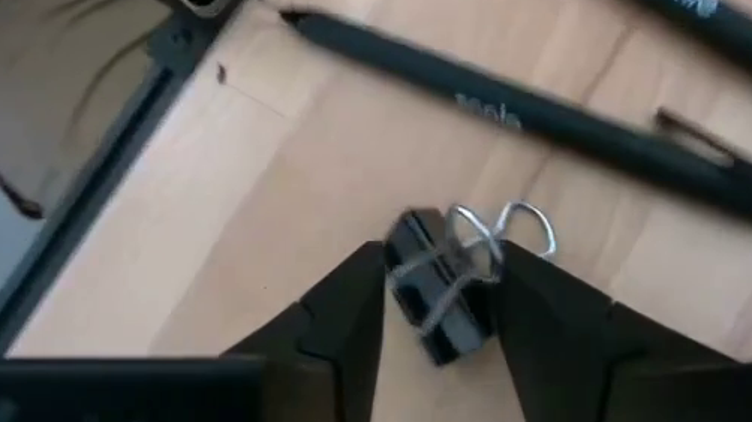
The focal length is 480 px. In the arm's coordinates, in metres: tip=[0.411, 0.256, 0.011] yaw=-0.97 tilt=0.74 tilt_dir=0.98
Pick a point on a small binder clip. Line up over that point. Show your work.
Small binder clip: pixel (438, 279)
Where the gripper would land: (435, 258)
Gap right in the picture ≈ 0.002 m
Gap up in the picture ≈ -0.005 m
Picture right, in the arm's axes = (cos(yaw), sin(yaw)) = (cos(-0.97), sin(-0.97)) = (0.565, -0.825)
Picture up, in the arm's axes = (-sin(yaw), cos(yaw)) = (0.825, 0.565)
Move = gap right * picture right + gap up * picture up = 0.002 * (0.565, -0.825) + (-0.005) * (0.825, 0.565) = (-0.003, -0.004) m
Goal = tip + move = (0.411, 0.256) + (-0.003, -0.004) = (0.408, 0.252) m
Length of the move = sqrt((-0.003)^2 + (-0.004)^2) = 0.005 m
Lined up to begin with (within 0.02 m)? 0.005 < 0.02, so yes
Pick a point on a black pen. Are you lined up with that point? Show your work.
Black pen: pixel (734, 184)
Where the gripper would land: (435, 258)
Gap right in the picture ≈ 0.064 m
Gap up in the picture ≈ 0.013 m
Picture right, in the arm's axes = (cos(yaw), sin(yaw)) = (cos(-0.97), sin(-0.97)) = (0.565, -0.825)
Picture up, in the arm's axes = (-sin(yaw), cos(yaw)) = (0.825, 0.565)
Move = gap right * picture right + gap up * picture up = 0.064 * (0.565, -0.825) + 0.013 * (0.825, 0.565) = (0.047, -0.045) m
Goal = tip + move = (0.411, 0.256) + (0.047, -0.045) = (0.458, 0.211) m
Length of the move = sqrt(0.047^2 + (-0.045)^2) = 0.065 m
Lined up (within 0.02 m)? 0.065 >= 0.02, so no
